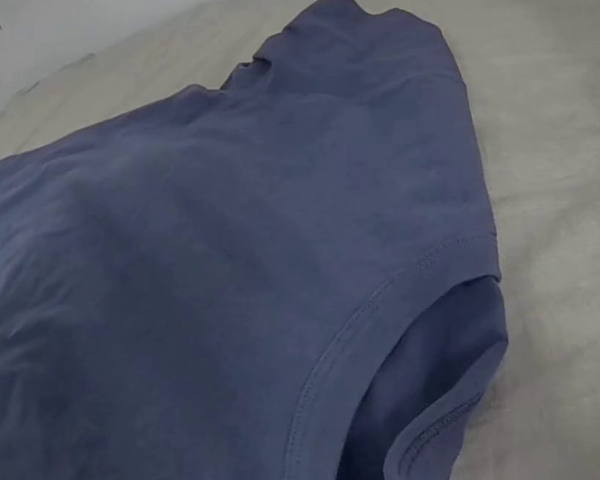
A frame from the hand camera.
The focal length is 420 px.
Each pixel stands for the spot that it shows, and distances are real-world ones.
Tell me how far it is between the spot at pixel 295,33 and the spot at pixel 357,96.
10.7 centimeters
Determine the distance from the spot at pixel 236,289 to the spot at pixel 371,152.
9.1 centimeters
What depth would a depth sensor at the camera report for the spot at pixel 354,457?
11.7 centimeters
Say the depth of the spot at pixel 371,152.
20.2 centimeters
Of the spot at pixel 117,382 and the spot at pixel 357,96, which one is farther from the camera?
the spot at pixel 357,96
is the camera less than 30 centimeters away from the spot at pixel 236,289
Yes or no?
yes
